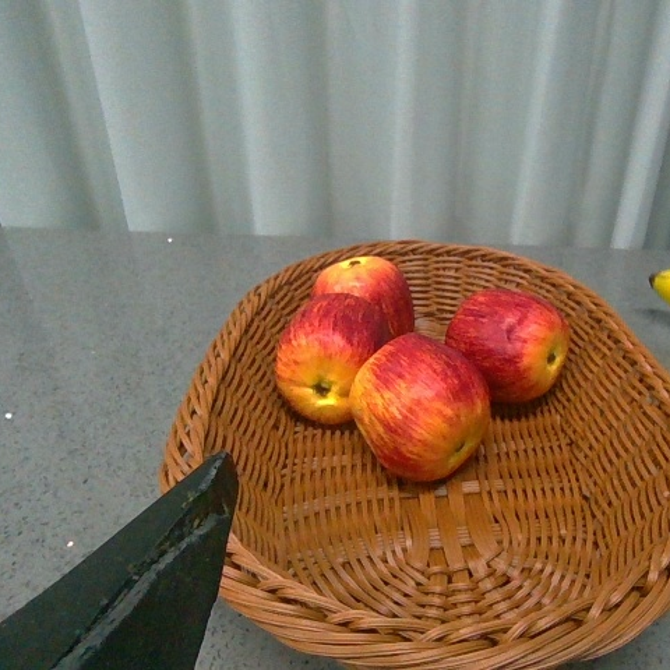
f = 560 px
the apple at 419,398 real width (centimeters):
6.8
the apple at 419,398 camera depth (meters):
0.258
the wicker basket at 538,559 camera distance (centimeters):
24.9
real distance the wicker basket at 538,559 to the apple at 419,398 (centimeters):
8.9
